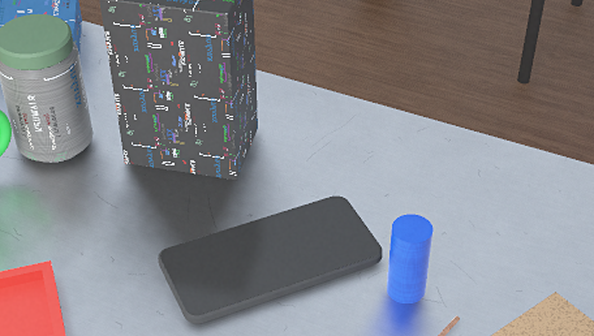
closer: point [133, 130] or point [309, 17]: point [133, 130]
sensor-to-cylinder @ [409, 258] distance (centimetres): 69
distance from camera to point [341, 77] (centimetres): 240
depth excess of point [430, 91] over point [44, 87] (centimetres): 158
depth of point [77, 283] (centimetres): 73
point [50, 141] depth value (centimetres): 81
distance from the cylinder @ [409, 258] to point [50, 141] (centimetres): 31
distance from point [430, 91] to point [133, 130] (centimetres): 162
